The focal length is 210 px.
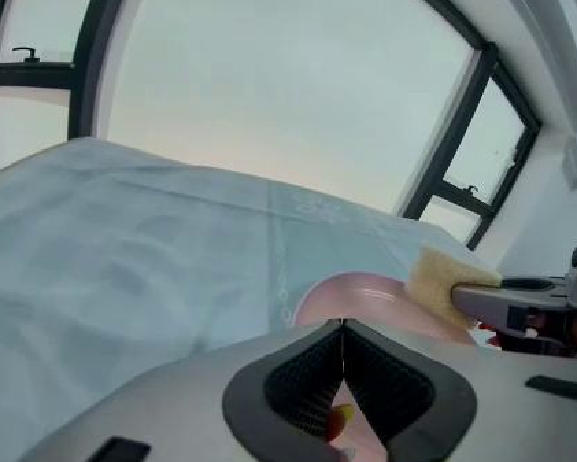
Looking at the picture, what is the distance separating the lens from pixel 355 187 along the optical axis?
39.56 inches

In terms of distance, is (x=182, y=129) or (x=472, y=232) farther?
(x=472, y=232)

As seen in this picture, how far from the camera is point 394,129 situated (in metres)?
0.85

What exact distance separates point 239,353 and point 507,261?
6.301 feet

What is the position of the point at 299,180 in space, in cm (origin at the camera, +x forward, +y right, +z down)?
(95.5, 4.7, -23.7)

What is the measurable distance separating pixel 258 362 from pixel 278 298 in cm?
17.7

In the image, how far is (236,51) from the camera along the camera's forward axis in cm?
64.1

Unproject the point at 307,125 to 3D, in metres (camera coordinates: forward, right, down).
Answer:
(0.821, 0.067, -0.451)

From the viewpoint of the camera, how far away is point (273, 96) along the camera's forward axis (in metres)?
0.75

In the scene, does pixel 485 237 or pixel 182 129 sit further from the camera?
pixel 485 237

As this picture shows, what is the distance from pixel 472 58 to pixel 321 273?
1.39 metres

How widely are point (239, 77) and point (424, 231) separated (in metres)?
0.92

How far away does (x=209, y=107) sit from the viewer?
2.449 feet

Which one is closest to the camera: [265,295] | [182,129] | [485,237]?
[265,295]

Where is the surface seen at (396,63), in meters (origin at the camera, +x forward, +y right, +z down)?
(0.677, 0.450, -0.767)

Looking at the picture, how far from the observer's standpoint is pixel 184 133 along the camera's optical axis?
2.585ft

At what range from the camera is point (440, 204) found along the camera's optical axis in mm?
1091

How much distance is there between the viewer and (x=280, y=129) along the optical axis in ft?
2.70

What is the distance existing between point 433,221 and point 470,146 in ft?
1.84

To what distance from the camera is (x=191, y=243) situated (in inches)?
11.06

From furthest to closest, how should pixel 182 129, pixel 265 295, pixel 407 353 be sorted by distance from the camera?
pixel 182 129 → pixel 265 295 → pixel 407 353

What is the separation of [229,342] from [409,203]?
1.16 meters

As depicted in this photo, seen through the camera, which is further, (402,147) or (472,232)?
(472,232)
